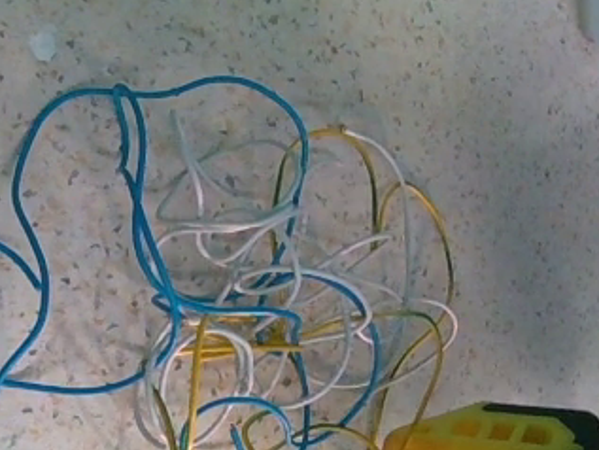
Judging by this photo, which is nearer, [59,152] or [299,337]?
[59,152]

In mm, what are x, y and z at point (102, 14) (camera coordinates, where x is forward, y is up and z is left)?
(209, 61, 57)

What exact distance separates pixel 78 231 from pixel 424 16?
6.72 inches

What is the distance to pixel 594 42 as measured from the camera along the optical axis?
0.380 m

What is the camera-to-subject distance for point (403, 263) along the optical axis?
0.297 m

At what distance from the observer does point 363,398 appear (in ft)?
0.930

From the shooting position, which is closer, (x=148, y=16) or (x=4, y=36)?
(x=4, y=36)

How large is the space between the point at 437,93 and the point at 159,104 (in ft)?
0.433

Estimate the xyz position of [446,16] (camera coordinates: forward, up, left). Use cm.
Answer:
(31.0, 8.8, -6.2)

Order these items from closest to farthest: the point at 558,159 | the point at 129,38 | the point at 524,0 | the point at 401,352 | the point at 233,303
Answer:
the point at 129,38, the point at 233,303, the point at 401,352, the point at 524,0, the point at 558,159

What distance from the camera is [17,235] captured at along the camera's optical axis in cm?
19.5

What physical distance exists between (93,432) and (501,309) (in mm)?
201

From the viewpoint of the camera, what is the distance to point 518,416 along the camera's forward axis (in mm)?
247

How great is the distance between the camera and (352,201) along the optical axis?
27.7 centimetres

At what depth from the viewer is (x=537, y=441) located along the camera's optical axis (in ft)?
0.791

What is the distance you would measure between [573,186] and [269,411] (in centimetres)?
21.4

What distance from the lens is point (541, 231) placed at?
36.1 centimetres

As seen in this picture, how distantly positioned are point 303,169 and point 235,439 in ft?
0.309

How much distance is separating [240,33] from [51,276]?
100mm

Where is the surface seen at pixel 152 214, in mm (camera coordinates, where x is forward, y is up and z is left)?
(222, 3, 45)

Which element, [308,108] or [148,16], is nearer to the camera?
[148,16]

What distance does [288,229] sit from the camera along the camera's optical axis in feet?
0.843

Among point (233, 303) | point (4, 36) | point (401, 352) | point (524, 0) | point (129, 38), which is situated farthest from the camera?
point (524, 0)
